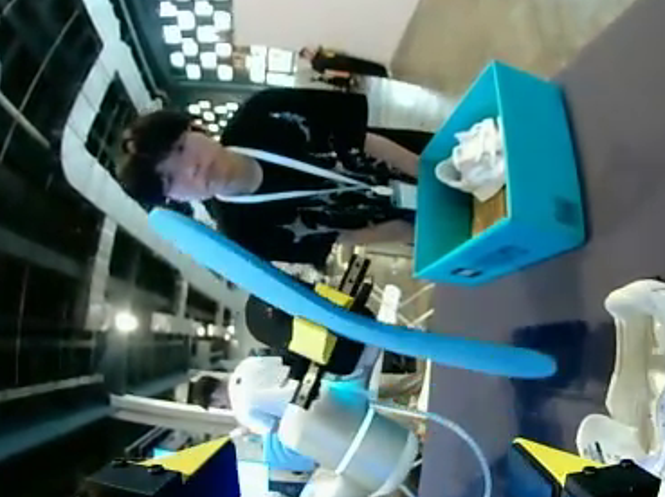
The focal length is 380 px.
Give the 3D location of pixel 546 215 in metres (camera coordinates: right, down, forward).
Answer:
(0.285, -0.054, 0.454)

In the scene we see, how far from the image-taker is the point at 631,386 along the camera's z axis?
0.875 ft

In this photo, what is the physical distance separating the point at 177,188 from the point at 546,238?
72.2 centimetres

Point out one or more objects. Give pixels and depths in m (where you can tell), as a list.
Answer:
- shoe (656, 388)
- insole (334, 317): 0.181 m

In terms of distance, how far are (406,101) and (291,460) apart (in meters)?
4.367

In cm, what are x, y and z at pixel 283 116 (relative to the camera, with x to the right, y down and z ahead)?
(-12.0, -31.9, 86.9)

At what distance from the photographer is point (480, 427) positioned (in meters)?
0.652

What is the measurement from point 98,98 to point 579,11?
628.9 cm

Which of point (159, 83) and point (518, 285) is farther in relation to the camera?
point (159, 83)

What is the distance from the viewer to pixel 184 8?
208.75 inches

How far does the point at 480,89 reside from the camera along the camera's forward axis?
1.944 feet

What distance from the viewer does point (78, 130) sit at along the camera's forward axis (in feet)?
15.504

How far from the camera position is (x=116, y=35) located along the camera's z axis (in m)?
4.840

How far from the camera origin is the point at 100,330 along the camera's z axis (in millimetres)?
5815

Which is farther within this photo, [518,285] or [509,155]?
[518,285]

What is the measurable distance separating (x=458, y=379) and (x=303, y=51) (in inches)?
250.28

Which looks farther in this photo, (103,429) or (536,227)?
(103,429)

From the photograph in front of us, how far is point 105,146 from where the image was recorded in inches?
217.57
